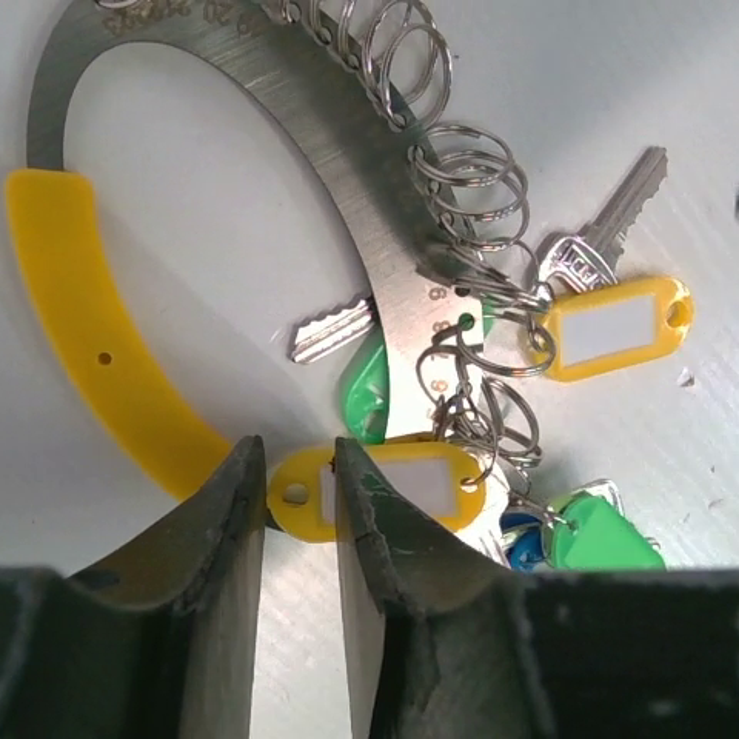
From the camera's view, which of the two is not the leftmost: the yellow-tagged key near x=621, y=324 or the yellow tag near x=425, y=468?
the yellow-tagged key
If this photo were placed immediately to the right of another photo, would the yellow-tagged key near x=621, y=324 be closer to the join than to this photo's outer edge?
no
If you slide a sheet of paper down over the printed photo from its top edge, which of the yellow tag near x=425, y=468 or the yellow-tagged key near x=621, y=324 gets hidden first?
the yellow-tagged key
